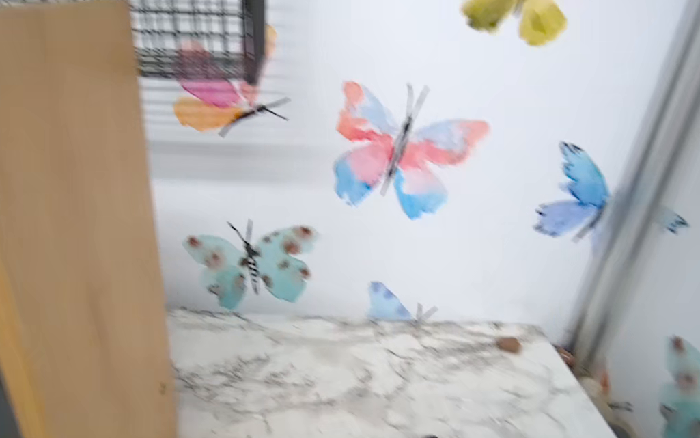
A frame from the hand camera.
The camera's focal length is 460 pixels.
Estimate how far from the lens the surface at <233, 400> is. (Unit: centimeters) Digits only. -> 39.5
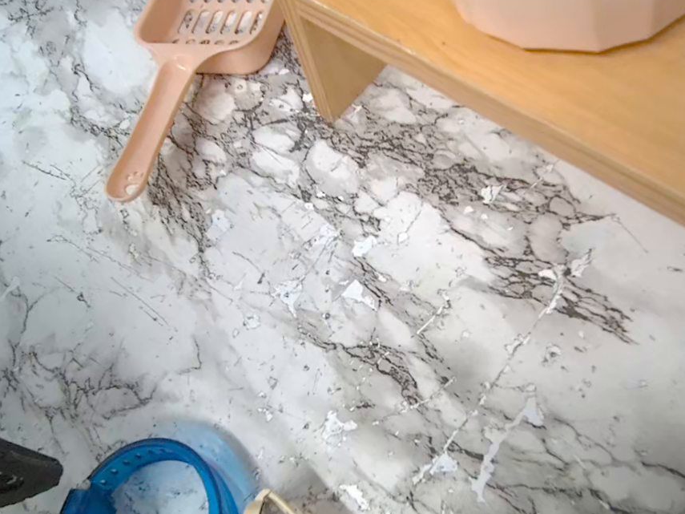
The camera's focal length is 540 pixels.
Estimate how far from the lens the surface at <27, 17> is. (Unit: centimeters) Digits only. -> 42.5
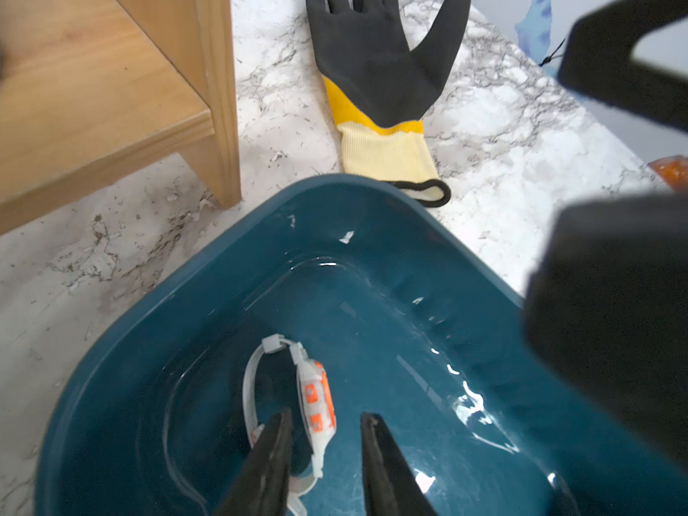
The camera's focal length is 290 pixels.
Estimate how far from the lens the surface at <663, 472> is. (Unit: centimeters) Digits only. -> 13.2
